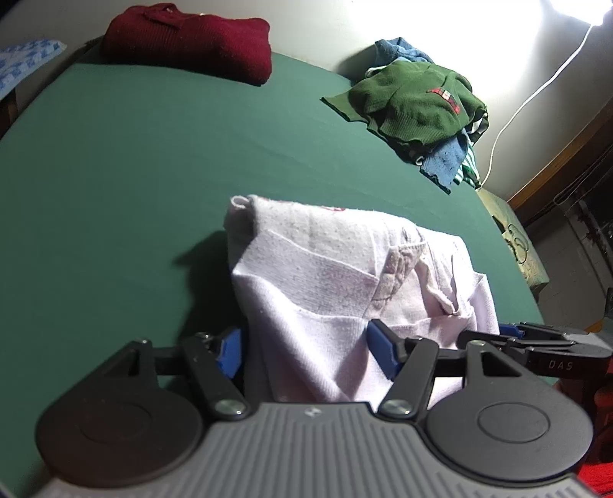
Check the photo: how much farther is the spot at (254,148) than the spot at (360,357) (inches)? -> 4.6 in.
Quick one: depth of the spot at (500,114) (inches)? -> 30.9 in.
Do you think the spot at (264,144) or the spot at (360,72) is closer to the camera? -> The spot at (264,144).
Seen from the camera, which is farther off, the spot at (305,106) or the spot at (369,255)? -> The spot at (305,106).
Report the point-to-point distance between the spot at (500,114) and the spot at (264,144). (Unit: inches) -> 37.8 in.
